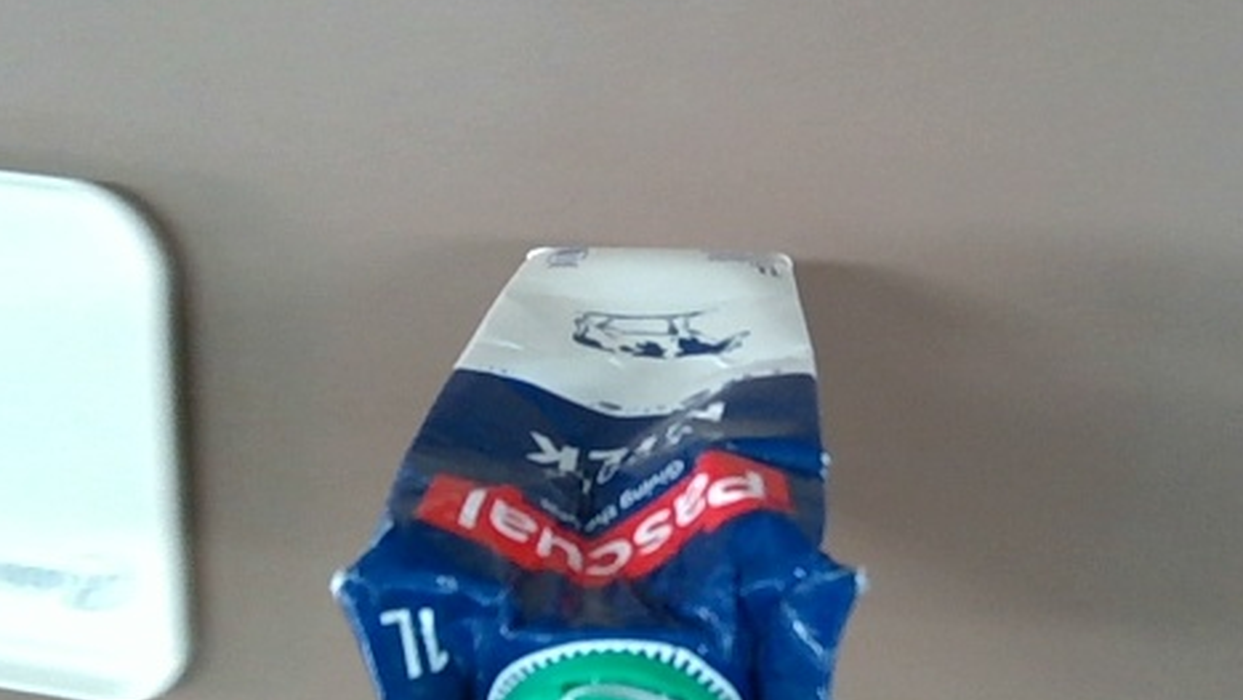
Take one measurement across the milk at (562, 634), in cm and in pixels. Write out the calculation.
Real size ≈ 5.7 cm
Edges: (357, 634), (839, 634)
Size in pixels = 839 − 357 = 482 px
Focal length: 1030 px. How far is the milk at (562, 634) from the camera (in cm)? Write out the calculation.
Distance from the camera = focal length × real size ÷ size in pixels = 1030 × 5.7 ÷ 482 = 12.2 cm
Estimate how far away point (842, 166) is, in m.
0.346
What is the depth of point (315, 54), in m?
0.353
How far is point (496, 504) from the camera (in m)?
0.141
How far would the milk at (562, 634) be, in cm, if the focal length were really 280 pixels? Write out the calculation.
Distance from the camera = focal length × real size ÷ size in pixels = 280 × 5.7 ÷ 482 = 3.3 cm
